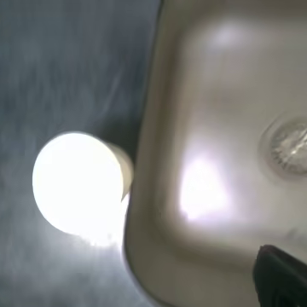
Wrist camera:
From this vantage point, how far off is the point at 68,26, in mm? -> 283 millimeters
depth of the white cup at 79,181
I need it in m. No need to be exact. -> 0.19 meters
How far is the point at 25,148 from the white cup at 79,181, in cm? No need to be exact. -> 15 centimeters
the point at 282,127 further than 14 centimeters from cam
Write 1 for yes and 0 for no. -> 1
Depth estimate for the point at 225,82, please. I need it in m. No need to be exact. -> 0.27 meters
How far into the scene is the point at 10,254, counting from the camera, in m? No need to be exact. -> 0.31 meters
